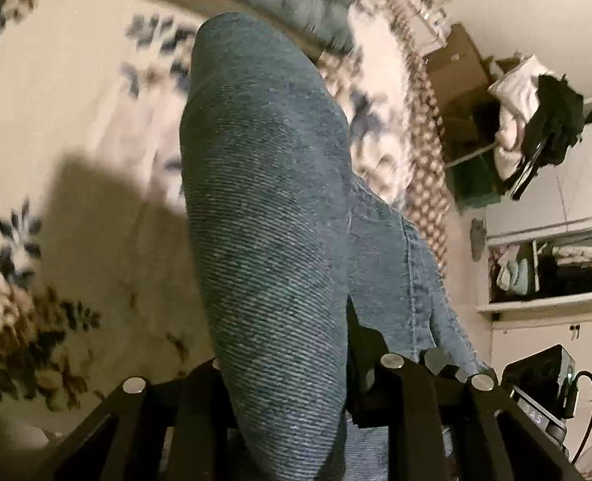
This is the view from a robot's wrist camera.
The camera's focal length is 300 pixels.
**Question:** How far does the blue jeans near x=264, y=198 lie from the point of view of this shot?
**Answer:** 78 millimeters

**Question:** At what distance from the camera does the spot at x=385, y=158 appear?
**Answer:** 460 millimeters

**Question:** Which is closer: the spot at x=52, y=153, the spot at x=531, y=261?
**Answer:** The spot at x=52, y=153

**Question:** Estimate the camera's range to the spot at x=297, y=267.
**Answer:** 76 millimeters

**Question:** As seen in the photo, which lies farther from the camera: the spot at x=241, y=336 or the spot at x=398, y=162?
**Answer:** The spot at x=398, y=162

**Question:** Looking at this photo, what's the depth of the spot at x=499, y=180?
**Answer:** 1549 millimeters

